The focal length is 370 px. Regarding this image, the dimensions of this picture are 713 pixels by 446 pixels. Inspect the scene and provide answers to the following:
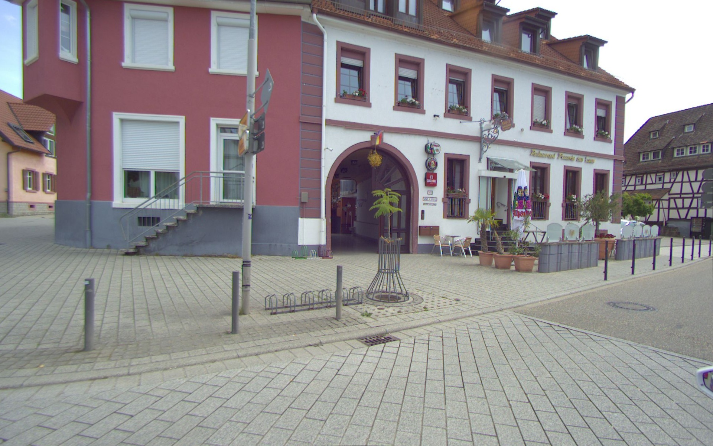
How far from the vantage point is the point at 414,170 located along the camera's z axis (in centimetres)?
1383

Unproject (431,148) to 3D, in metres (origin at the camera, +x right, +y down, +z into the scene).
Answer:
(2.76, -2.81, 13.90)

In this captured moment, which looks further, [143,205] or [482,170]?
[482,170]

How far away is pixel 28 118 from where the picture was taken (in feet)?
97.2

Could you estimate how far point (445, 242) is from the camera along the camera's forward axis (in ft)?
44.7

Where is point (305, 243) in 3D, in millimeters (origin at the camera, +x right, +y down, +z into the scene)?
(-1784, 564, 12125)

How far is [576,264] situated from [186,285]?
11.3 meters

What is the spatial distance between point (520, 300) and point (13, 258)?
11.5m

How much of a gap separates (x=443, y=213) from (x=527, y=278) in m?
5.83

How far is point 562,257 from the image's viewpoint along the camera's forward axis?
36.3 feet

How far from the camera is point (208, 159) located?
457 inches

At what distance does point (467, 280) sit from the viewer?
27.8 ft

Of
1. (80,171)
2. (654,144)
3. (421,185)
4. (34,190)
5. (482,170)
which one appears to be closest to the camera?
(80,171)

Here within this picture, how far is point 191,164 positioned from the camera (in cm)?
1160

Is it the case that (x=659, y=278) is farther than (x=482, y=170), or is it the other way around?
(x=482, y=170)

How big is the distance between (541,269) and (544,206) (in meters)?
7.59

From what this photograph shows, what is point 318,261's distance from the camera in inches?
410

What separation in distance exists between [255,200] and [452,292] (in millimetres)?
7237

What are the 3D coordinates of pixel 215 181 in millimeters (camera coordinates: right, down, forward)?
(-4700, -1368, 11918)

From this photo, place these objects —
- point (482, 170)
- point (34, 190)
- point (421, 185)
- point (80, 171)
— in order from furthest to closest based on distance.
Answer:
1. point (34, 190)
2. point (482, 170)
3. point (421, 185)
4. point (80, 171)

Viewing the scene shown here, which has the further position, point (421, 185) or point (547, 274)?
point (421, 185)

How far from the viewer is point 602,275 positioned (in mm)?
9572

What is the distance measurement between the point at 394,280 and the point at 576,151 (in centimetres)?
1408
